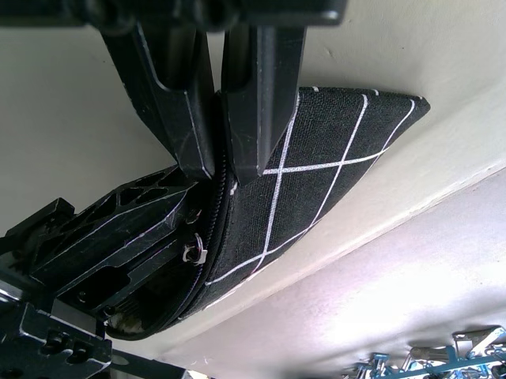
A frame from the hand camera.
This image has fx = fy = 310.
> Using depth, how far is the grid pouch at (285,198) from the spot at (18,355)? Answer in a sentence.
Going straight from the grid pouch at (285,198) to the spot at (18,355) covers 0.103 metres.
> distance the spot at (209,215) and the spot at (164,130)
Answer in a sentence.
Going straight from the spot at (209,215) to the spot at (164,130) covers 0.039 metres.
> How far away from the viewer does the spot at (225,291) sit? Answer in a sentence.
Looking through the camera, the spot at (225,291) is about 0.140 metres away.
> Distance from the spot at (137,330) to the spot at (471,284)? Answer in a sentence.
The spot at (471,284) and the spot at (137,330) sit about 0.285 metres from each other.
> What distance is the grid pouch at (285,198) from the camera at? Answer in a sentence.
The grid pouch at (285,198) lies at roughly 0.130 metres from the camera.
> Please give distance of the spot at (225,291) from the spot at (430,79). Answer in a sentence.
distance from the spot at (225,291) to the spot at (430,79) is roughly 0.142 metres
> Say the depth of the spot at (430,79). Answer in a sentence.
The range from the camera to the spot at (430,79) is 0.152 metres.
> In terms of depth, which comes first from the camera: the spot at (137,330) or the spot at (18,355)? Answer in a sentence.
Of the spot at (137,330) and the spot at (18,355), the camera is closer to the spot at (18,355).
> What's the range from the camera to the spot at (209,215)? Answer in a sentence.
In camera coordinates, the spot at (209,215) has a depth of 0.103 metres.
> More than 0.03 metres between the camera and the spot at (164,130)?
yes
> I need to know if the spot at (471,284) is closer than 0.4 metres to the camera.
yes
